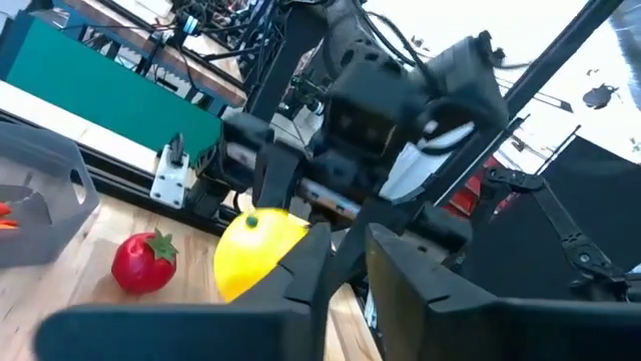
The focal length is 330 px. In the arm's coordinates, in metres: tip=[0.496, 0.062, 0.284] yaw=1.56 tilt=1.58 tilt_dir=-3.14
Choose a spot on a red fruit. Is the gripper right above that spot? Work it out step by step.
Red fruit: pixel (143, 266)
Going straight down, the gripper lands: below the image
Gap right in the image ~ -0.089 m
Gap up in the image ~ 0.209 m
Image right, in the arm's axes = (cos(yaw), sin(yaw)) = (cos(1.56), sin(1.56)) = (0.011, 1.000)
Image up, in the arm's axes = (-sin(yaw), cos(yaw)) = (-1.000, 0.011)
Move = gap right * image right + gap up * image up = -0.089 * (0.011, 1.000) + 0.209 * (-1.000, 0.011) = (-0.210, -0.087) m
Target = tip + move = (0.496, 0.062) + (-0.210, -0.087) = (0.286, -0.025) m
Length of the move = sqrt((-0.210)**2 + (-0.087)**2) = 0.227 m
Lined up (within 0.02 m)? 0.227 >= 0.02, so no
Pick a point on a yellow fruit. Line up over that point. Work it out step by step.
Yellow fruit: pixel (265, 231)
Going straight down, the gripper lands: below the image
Gap right in the image ~ -0.021 m
Gap up in the image ~ 0.037 m
Image right, in the arm's axes = (cos(yaw), sin(yaw)) = (cos(1.56), sin(1.56)) = (0.011, 1.000)
Image up, in the arm's axes = (-sin(yaw), cos(yaw)) = (-1.000, 0.011)
Move = gap right * image right + gap up * image up = -0.021 * (0.011, 1.000) + 0.037 * (-1.000, 0.011) = (-0.037, -0.021) m
Target = tip + move = (0.496, 0.062) + (-0.037, -0.021) = (0.459, 0.041) m
Length of the move = sqrt((-0.037)**2 + (-0.021)**2) = 0.043 m
Already lined up (within 0.02 m)? 0.043 >= 0.02, so no
